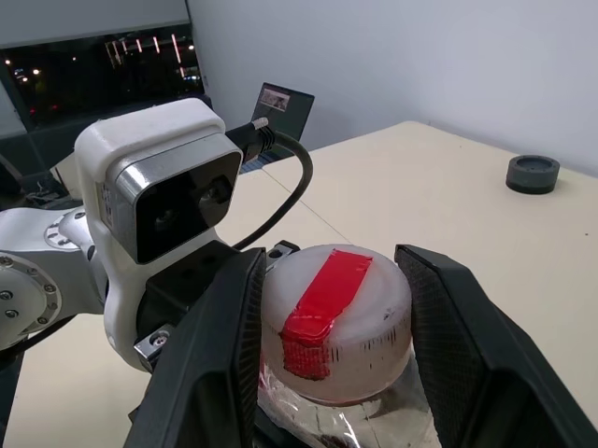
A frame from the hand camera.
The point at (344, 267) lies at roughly 0.094 m from the camera.
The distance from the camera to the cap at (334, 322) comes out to 0.080 m.
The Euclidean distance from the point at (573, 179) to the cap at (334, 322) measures 0.633 m.
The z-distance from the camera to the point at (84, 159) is 0.107 m.
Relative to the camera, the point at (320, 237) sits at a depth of 0.496 m.
